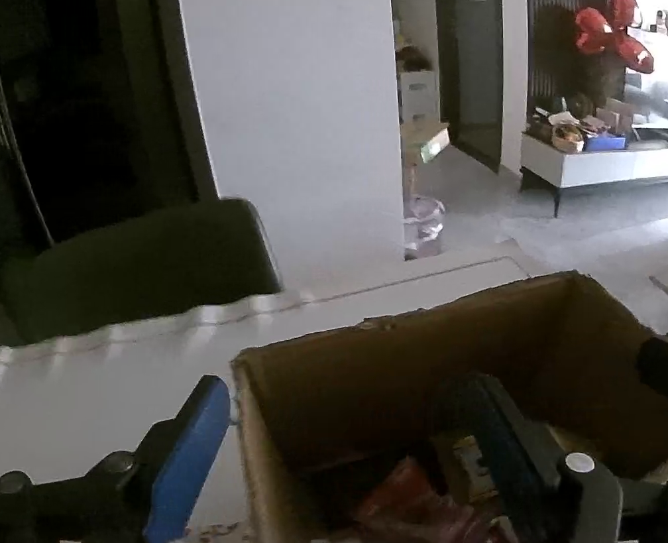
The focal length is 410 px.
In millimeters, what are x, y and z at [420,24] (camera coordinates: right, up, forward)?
(732, 2155, 3026)

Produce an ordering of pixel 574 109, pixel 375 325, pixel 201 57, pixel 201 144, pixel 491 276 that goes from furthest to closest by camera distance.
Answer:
pixel 574 109 > pixel 201 144 > pixel 201 57 > pixel 491 276 > pixel 375 325

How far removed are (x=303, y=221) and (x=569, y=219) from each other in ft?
5.21

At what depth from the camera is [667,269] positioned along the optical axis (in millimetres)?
1568

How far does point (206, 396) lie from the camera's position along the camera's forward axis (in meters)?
0.10

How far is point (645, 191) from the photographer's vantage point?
2.26m

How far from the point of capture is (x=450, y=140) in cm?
319.9

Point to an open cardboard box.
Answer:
(281, 489)

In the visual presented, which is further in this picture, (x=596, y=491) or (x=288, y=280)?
(x=288, y=280)

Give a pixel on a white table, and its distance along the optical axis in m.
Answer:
(22, 410), 0.376 m

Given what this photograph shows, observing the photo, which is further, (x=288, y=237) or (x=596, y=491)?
(x=288, y=237)

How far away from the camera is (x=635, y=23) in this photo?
1.71m

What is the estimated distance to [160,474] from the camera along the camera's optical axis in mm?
72

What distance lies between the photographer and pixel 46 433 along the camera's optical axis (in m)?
0.35

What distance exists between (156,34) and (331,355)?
1.19m

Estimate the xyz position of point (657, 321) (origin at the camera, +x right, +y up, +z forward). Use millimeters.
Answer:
(1351, -204, 1302)

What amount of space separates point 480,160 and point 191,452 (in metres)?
3.10

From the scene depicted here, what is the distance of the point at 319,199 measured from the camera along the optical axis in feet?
4.29

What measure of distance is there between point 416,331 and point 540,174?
2.23m
